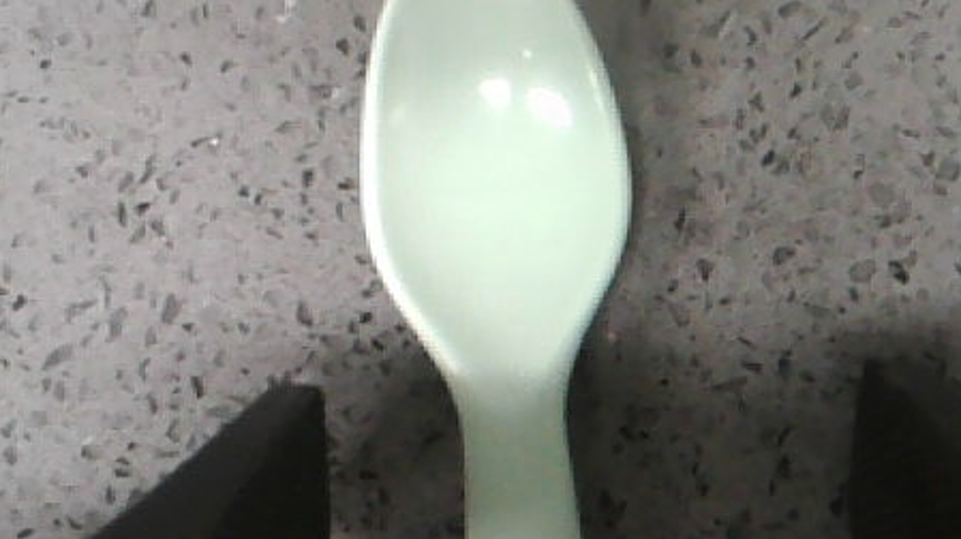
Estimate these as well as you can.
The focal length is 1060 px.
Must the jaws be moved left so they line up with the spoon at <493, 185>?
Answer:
Yep.
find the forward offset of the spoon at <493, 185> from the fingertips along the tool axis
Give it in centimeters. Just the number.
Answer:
2
